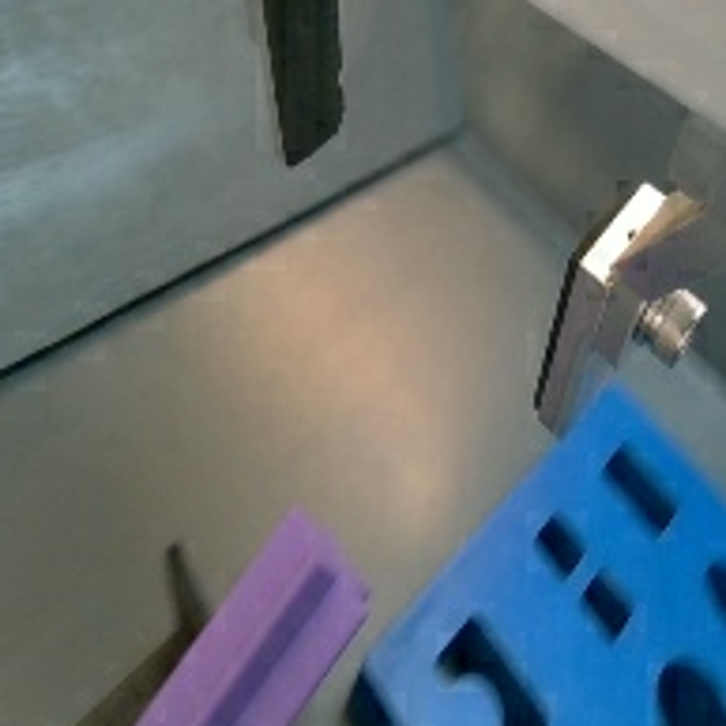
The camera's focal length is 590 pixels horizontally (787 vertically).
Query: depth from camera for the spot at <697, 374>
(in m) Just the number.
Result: 0.479
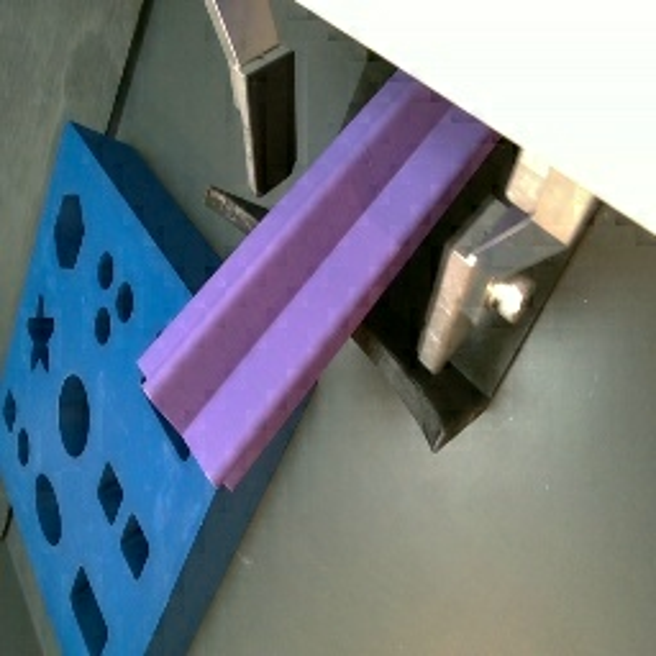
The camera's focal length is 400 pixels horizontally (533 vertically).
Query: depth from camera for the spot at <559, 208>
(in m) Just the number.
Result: 0.088
